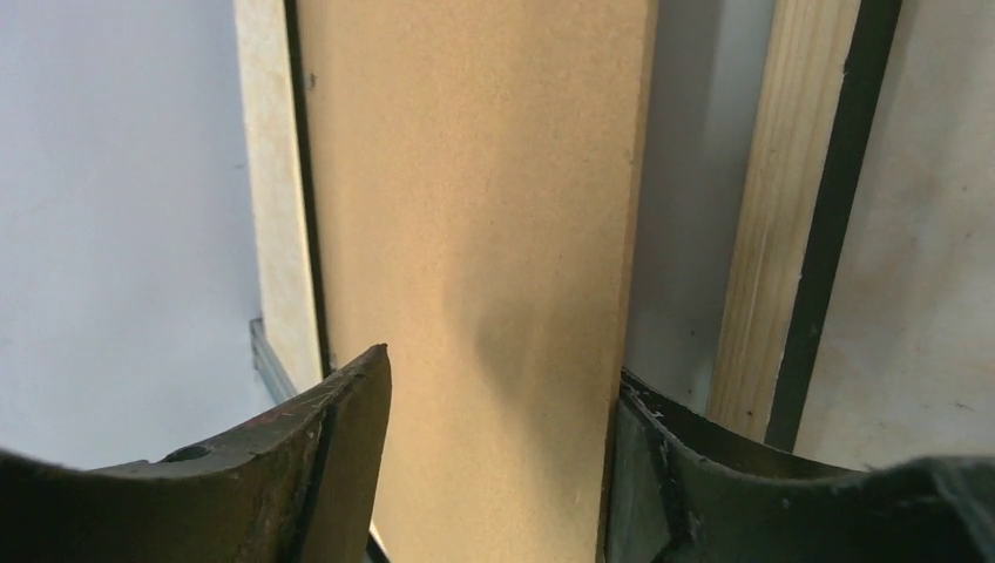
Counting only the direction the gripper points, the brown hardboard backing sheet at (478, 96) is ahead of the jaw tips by 6.3 centimeters.
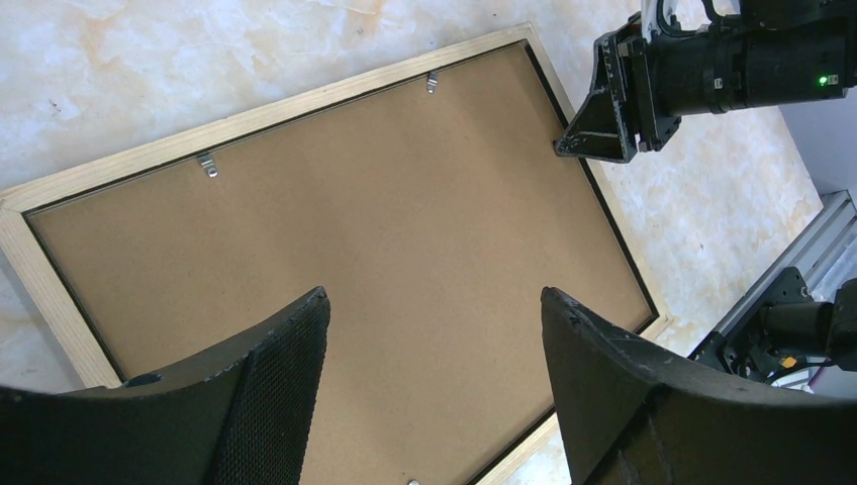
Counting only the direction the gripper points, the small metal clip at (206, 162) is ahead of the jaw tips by 15.5 centimeters.
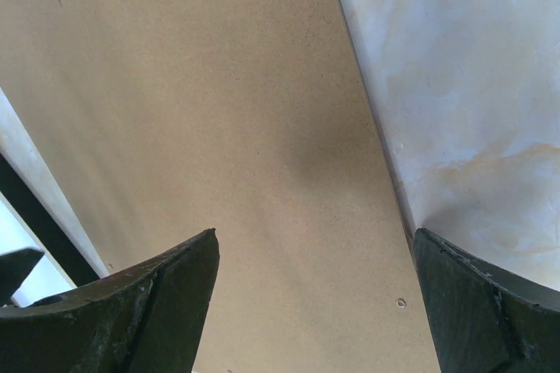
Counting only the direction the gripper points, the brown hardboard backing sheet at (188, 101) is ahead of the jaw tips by 7.6 centimeters.
